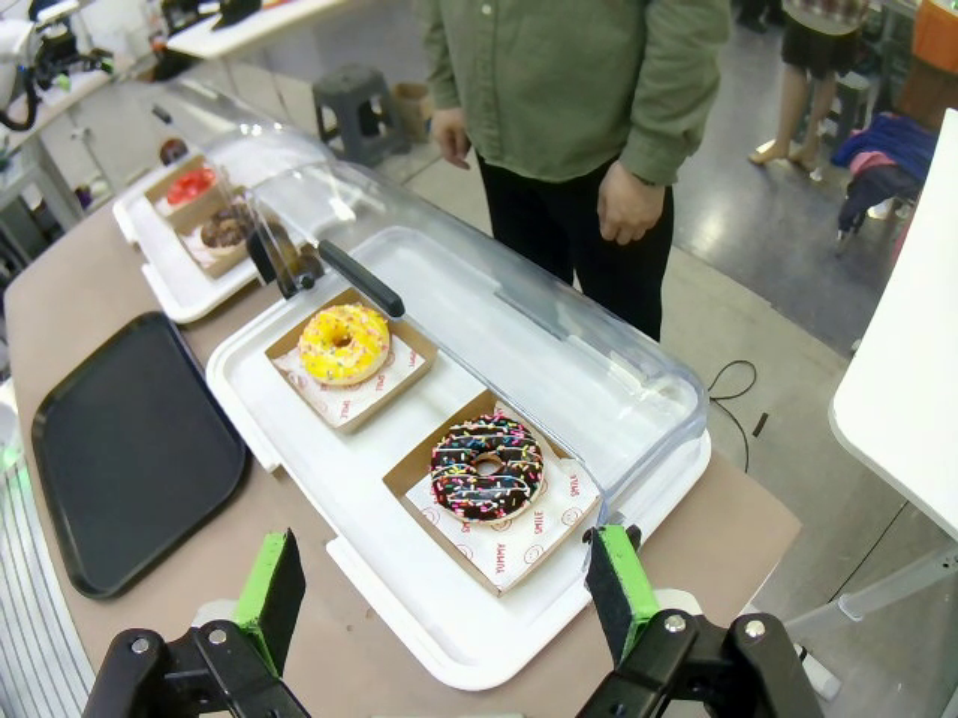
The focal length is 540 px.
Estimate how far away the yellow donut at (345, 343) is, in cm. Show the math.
Real size ≈ 9.3 cm
Opposite edges: (299, 353), (389, 335)
Size in pixels = √((389 - 299)² + (353 - 335)²) = 92 px
Distance from the camera = focal length · real size / size in pixels = 540 · 9.3 / 92 = 54.6 cm
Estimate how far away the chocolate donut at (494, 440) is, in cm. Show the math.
Real size ≈ 8.8 cm
Opposite edges: (431, 467), (542, 467)
Size in pixels = 542 - 431 = 111 px
Distance from the camera = focal length · real size / size in pixels = 540 · 8.8 / 111 = 42.8 cm
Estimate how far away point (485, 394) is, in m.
0.47
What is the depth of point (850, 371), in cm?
46.2
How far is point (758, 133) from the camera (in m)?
2.10
